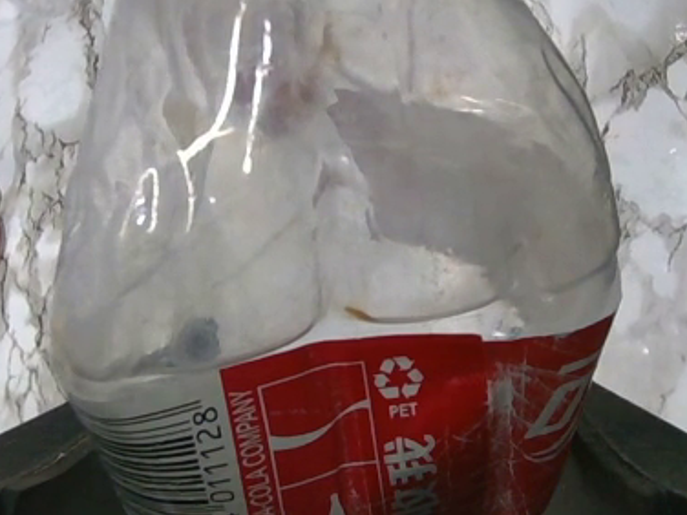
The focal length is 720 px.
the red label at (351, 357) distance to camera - 2.7 in.
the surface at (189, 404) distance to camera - 2.7 in.
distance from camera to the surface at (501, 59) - 2.8 in.
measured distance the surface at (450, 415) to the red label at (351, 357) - 0.5 in.
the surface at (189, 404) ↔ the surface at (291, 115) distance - 1.2 in.
